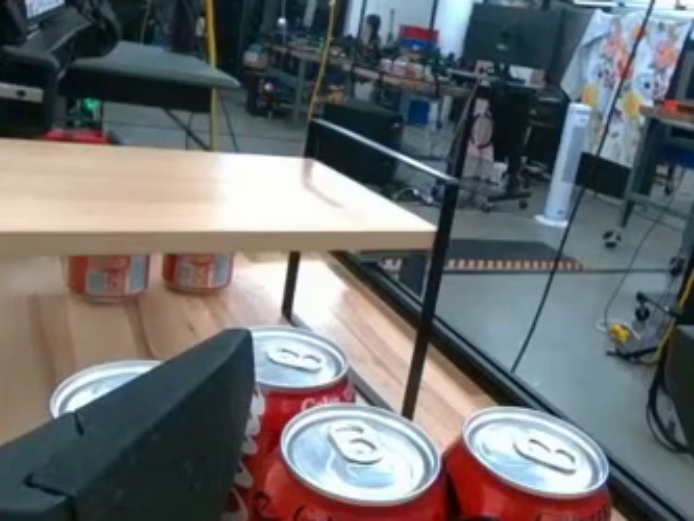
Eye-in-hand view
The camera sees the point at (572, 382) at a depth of 2416 millimetres.
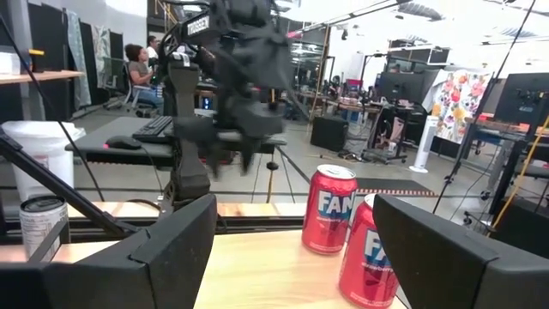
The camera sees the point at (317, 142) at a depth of 4887 millimetres.
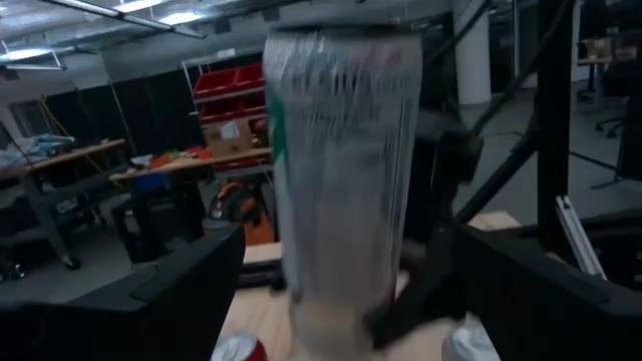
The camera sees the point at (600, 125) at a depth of 3981 millimetres.
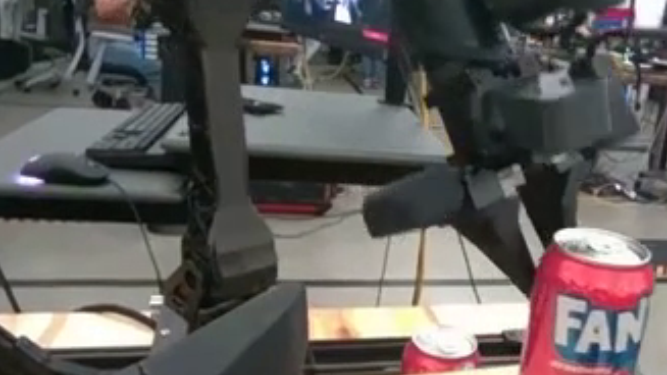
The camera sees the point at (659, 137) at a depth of 4360 millimetres.
